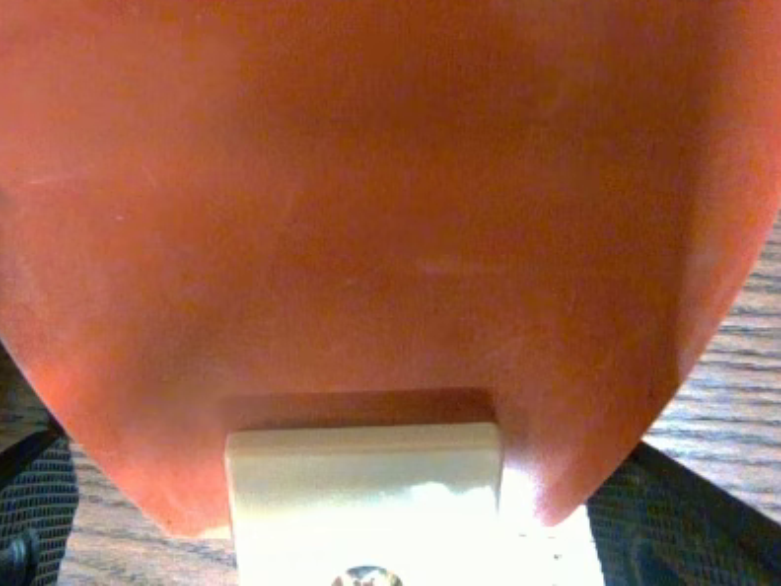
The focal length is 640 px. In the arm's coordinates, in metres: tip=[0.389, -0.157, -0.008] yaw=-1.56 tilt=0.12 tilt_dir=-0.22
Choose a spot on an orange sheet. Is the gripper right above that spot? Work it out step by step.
Orange sheet: pixel (346, 194)
Where the gripper would land: (324, 463)
Error right in the image ≈ 0.001 m
Error up in the image ≈ 0.044 m
Image right, in the arm's axes = (cos(yaw), sin(yaw)) = (cos(-1.56), sin(-1.56)) = (0.011, -1.000)
Image up, in the arm's axes = (-sin(yaw), cos(yaw)) = (1.000, 0.011)
Move = error right × image right + error up × image up = 0.001 × (0.011, -1.000) + 0.044 × (1.000, 0.011) = (0.044, -0.001) m
Target = tip + move = (0.389, -0.157) + (0.044, -0.001) = (0.433, -0.158) m
Distance to move = √(0.044² + (-0.001)²) = 0.044 m
Lined up (within 0.02 m)? 0.044 ≥ 0.02, so no
